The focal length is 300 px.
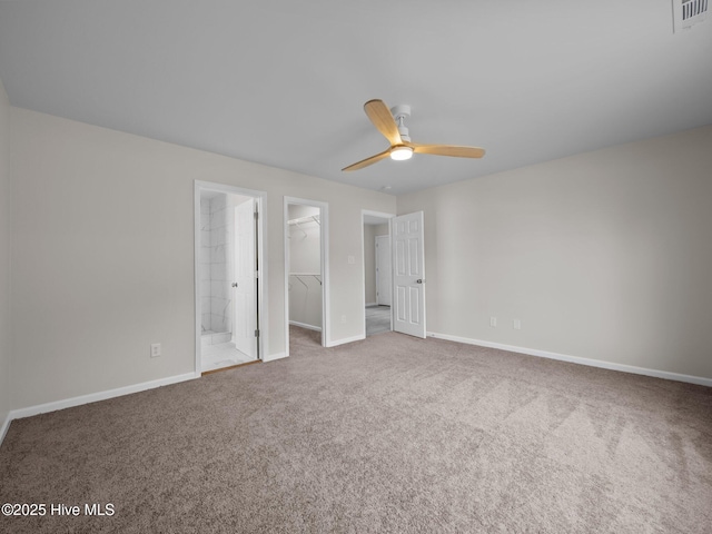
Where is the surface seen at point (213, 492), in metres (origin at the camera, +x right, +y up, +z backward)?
(-0.73, -1.15, -1.53)

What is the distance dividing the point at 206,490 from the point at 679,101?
4.25 metres

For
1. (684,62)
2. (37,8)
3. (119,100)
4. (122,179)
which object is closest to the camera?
(37,8)

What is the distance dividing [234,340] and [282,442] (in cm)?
306

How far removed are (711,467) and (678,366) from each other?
1.76 m

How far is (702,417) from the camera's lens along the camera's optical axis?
2.24 meters

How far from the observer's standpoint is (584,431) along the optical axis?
2.08 meters

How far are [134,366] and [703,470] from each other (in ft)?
13.7

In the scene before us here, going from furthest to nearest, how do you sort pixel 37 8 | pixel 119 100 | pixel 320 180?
pixel 320 180 > pixel 119 100 > pixel 37 8

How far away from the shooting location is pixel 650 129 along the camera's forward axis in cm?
288

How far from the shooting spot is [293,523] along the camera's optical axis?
1.34 meters

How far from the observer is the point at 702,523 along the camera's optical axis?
4.37ft

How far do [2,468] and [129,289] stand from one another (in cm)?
142

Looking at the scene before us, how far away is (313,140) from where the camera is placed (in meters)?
3.03

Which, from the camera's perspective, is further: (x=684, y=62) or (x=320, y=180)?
(x=320, y=180)

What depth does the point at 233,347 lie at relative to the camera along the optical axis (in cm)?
457

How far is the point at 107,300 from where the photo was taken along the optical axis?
8.77 feet

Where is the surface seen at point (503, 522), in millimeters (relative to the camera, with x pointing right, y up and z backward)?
(660, -1142, -1337)

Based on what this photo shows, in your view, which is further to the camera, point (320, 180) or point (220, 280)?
point (220, 280)

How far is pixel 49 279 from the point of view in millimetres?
2434

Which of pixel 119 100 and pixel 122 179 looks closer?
pixel 119 100

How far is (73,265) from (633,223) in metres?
5.41

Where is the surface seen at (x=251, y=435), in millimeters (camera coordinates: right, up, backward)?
(-717, -1161, -2059)
